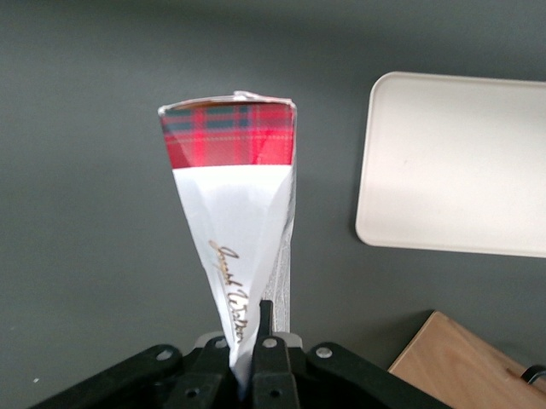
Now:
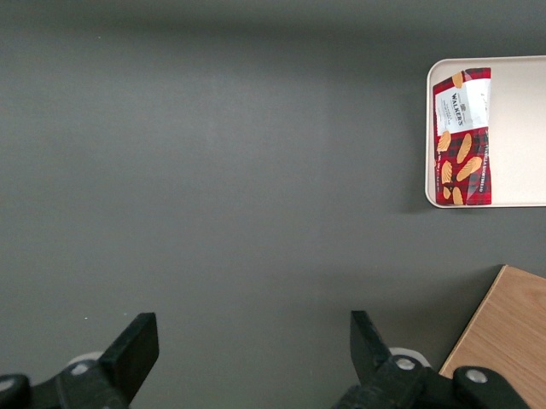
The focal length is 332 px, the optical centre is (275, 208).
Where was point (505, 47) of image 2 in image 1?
[465, 63]
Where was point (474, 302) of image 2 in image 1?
[398, 348]
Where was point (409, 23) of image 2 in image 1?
[354, 21]
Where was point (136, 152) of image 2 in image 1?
[21, 150]
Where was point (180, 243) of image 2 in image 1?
[74, 258]
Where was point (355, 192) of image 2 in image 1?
hidden
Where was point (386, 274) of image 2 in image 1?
[305, 311]
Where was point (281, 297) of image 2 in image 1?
[187, 326]
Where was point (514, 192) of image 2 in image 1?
[454, 233]
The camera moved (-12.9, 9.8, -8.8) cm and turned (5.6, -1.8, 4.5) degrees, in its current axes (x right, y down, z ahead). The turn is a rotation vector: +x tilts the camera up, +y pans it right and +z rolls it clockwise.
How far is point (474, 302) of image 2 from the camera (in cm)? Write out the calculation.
In image 1: (398, 348)
Lens distortion: small
With the camera's turn undone = (398, 348) rotated by (-5.6, 1.8, -4.5) degrees = (429, 379)
Disparity in y = 379 − 302 = 77 px
Pixels from centre = 379 − 208 = 171 px
Depth = (focal length × move down − pixels from centre × move ahead) / disparity = (332 × 9.8 − 171 × (-8.8)) / 77 = (3253.6 − (-1504.8)) / 77 = 4758.4 / 77 = 61.8 cm
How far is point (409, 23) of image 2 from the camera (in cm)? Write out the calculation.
In image 1: (354, 21)
Lens distortion: small
With the camera's turn undone = (354, 21) rotated by (-5.6, 1.8, -4.5) degrees = (348, 55)
Disparity in x = 348 − 409 = -61 px
Pixels from centre = 348 − 275 = 73 px
Depth = (focal length × move right − pixels from centre × move ahead) / disparity = (332 × (-12.9) − 73 × (-8.8)) / (-61) = (-4282.8 − (-642.4)) / (-61) = -3640.4 / (-61) = 59.7 cm
